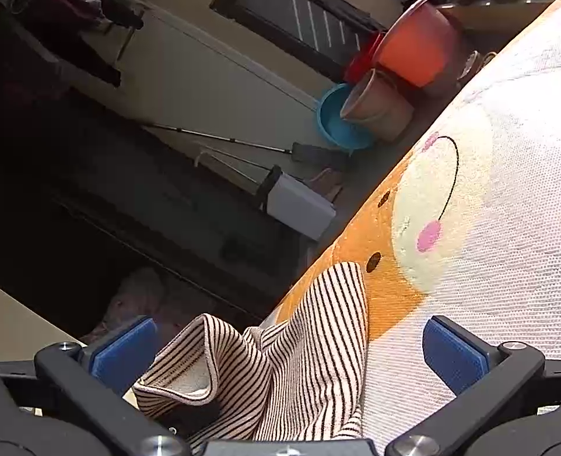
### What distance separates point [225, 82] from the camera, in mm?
2314 millimeters

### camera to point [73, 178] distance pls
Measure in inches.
66.8 inches

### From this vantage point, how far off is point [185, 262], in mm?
1790 millimeters

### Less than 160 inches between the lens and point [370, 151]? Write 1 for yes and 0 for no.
1

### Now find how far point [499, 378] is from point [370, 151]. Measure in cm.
215.7 centimeters

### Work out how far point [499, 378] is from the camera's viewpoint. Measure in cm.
7.5 centimeters

